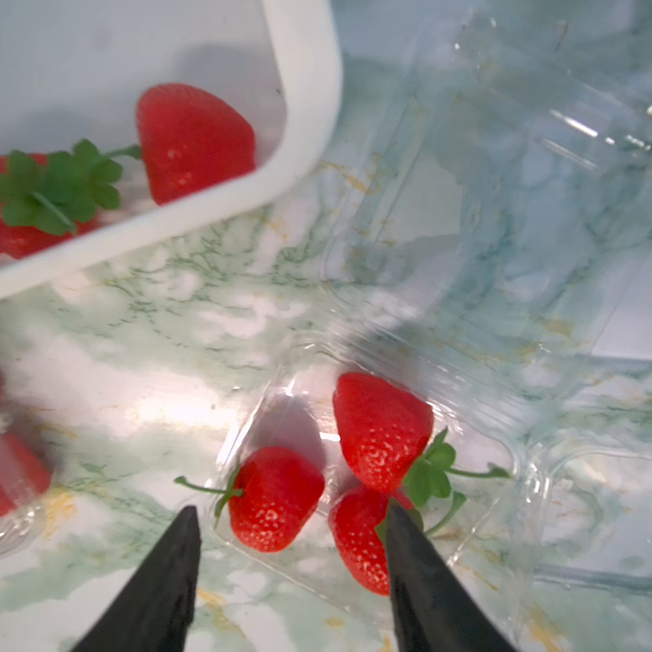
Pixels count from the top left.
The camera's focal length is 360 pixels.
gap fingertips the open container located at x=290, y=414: 74 mm
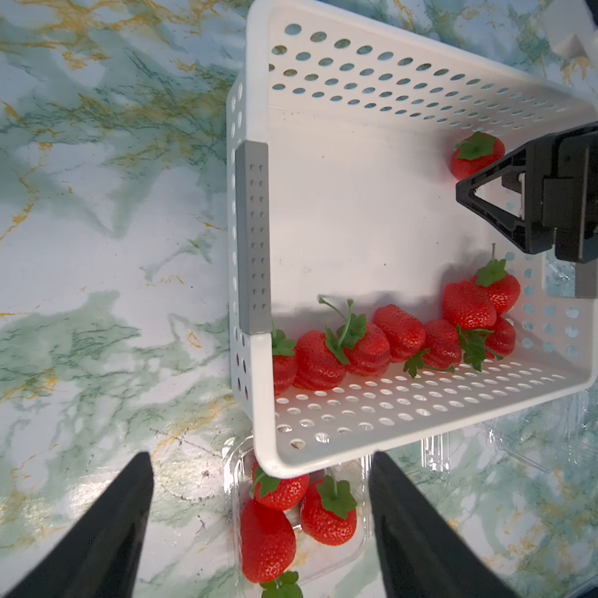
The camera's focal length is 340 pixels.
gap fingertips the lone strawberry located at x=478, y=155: 304 mm
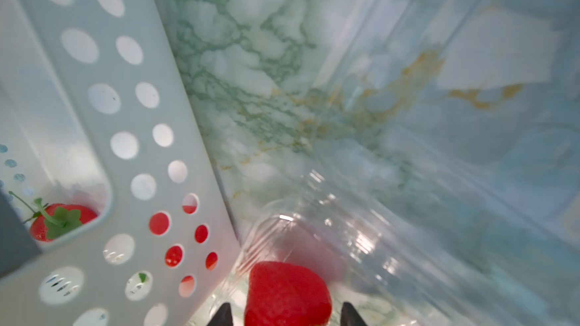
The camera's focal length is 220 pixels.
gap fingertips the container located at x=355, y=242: 44 mm
